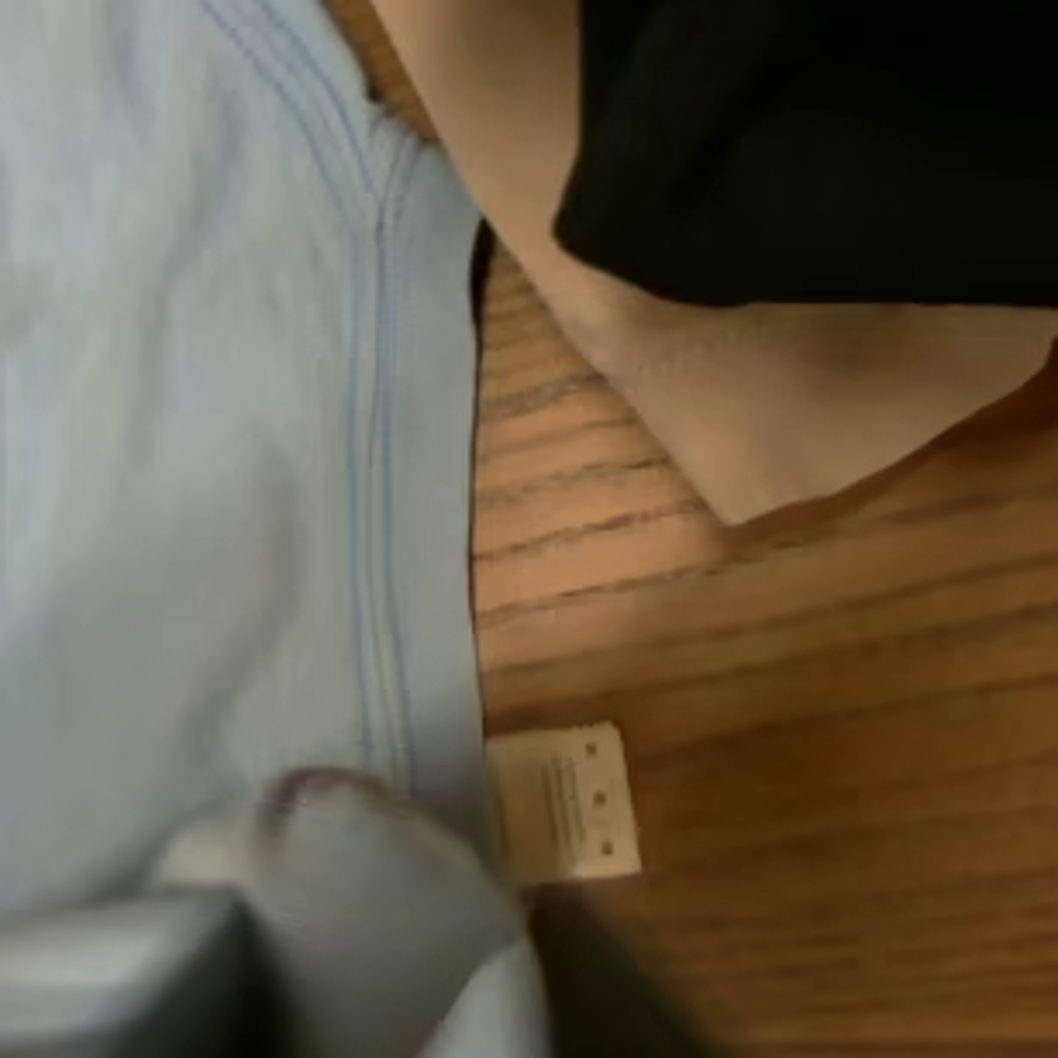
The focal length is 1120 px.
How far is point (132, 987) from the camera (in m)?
0.190
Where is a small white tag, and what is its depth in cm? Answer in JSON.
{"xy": [560, 766], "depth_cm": 19.8}
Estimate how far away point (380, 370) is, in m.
0.209
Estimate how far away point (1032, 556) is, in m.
0.180
